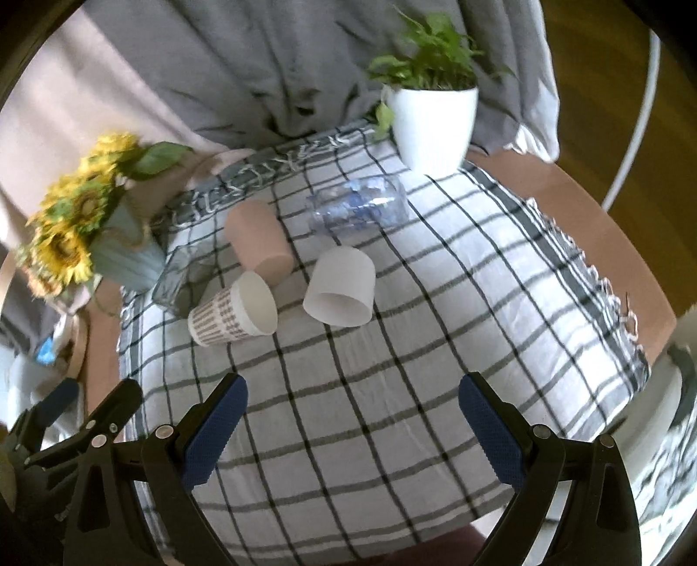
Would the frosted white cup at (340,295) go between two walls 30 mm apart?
no
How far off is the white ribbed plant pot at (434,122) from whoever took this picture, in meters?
Approximately 0.292 m.
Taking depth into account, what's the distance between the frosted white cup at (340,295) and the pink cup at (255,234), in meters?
Estimated: 0.143 m.
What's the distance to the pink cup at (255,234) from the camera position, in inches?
11.8 in.
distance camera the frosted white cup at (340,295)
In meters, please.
Somewhere near 0.235 m.
